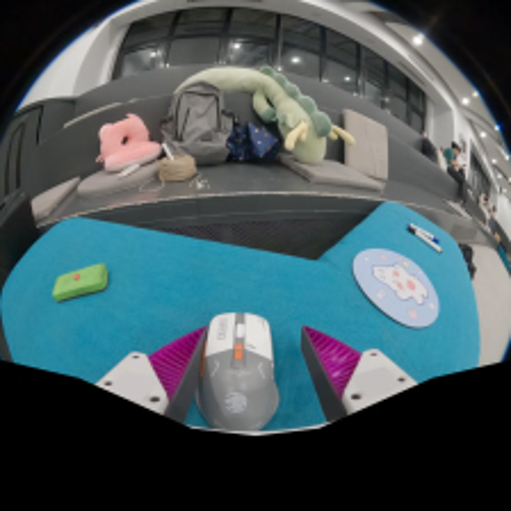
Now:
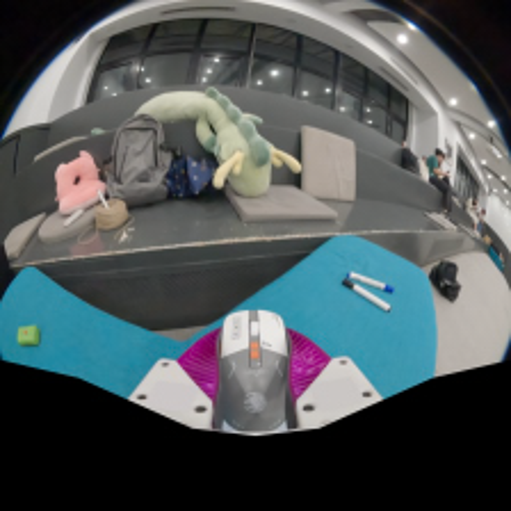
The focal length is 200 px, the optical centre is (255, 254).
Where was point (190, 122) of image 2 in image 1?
[247, 94]
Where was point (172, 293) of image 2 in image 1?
[250, 242]
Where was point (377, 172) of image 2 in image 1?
[404, 156]
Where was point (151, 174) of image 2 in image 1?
[215, 135]
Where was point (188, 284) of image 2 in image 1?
[267, 232]
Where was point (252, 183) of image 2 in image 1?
[312, 151]
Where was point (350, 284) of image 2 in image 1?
[412, 230]
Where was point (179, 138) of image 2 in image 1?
[234, 107]
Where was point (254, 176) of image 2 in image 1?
[315, 145]
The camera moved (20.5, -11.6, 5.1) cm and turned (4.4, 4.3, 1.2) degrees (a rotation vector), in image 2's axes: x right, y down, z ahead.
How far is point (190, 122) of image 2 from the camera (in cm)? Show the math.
Same point in image 1: (247, 94)
Lens distortion: too large to triangulate
Estimated depth ≈ 80.7 cm
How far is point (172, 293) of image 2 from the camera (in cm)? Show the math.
Same point in image 1: (250, 242)
Lens distortion: too large to triangulate
Estimated depth ≈ 60.6 cm
